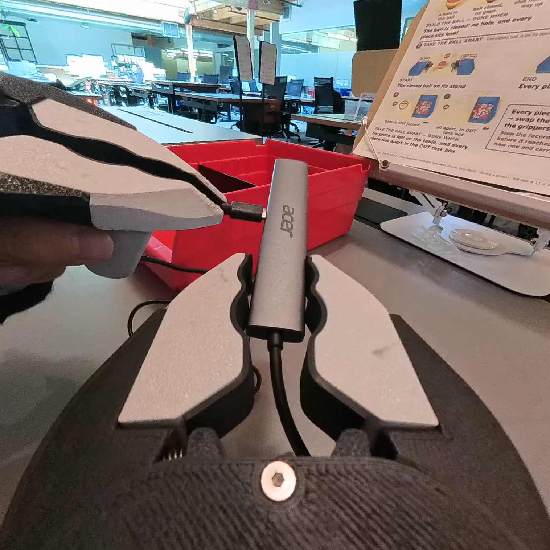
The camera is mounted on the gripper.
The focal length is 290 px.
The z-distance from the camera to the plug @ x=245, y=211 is 14.1 cm.
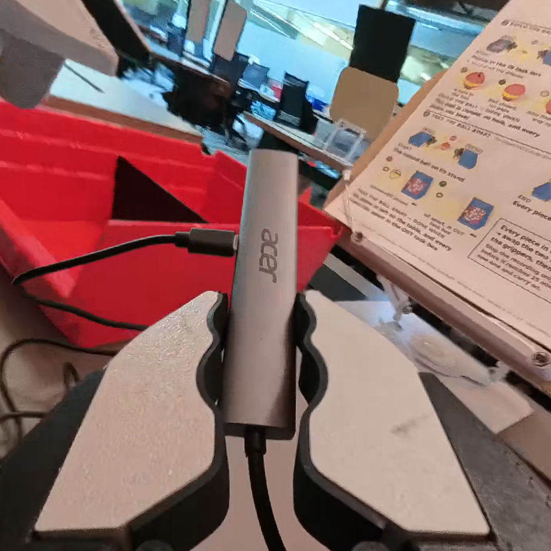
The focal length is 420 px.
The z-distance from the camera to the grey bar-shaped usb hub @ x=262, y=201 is 15.9 cm.
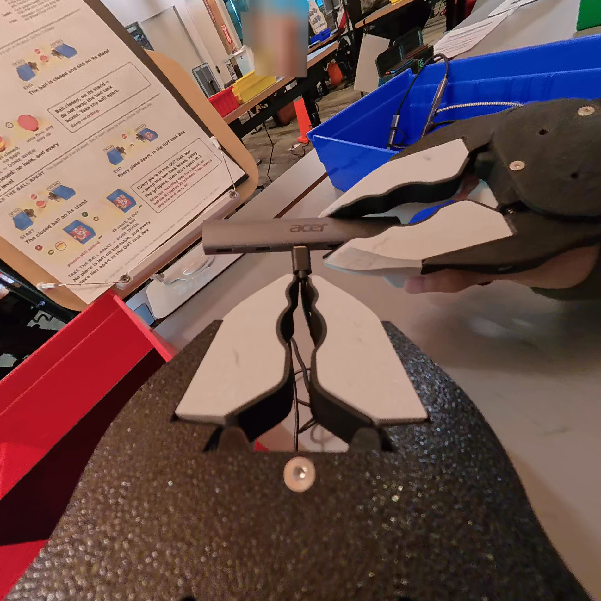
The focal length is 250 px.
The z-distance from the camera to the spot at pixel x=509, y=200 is 12.4 cm.
